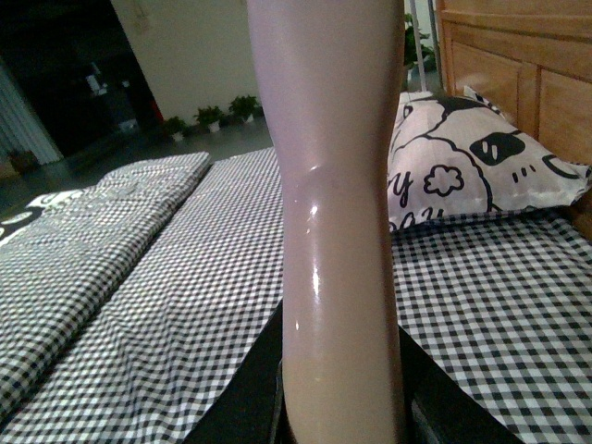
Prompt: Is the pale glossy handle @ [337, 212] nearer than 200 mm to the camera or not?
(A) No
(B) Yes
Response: B

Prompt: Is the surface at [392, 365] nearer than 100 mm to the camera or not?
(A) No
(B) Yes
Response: B

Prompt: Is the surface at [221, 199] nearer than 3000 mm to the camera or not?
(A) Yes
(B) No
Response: A

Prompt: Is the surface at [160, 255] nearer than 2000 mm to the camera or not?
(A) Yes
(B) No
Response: A

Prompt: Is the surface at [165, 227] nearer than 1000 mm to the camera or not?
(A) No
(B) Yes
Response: A

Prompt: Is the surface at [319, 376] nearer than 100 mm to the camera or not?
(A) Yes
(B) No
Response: A

